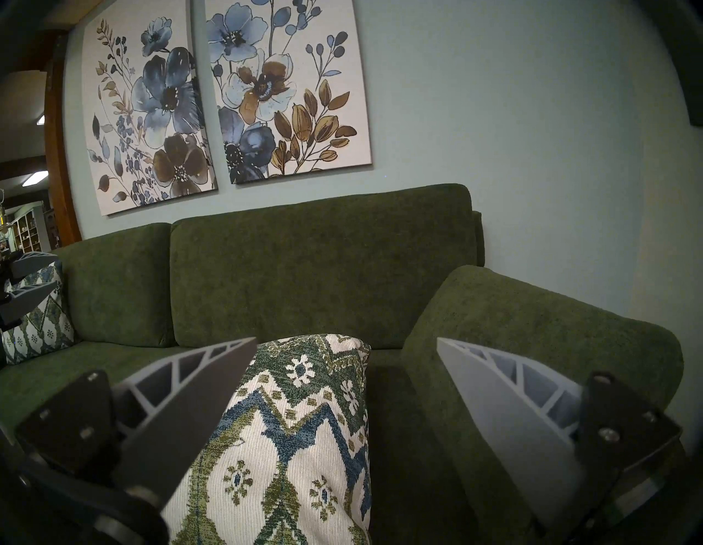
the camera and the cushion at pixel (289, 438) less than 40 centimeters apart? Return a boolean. true
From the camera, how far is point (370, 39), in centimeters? around 87.8 centimeters
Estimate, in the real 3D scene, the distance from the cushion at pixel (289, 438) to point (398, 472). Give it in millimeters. around 232 millimeters
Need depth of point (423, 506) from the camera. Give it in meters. around 0.321 meters
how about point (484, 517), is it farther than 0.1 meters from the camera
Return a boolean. true
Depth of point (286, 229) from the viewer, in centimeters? around 79.1 centimeters
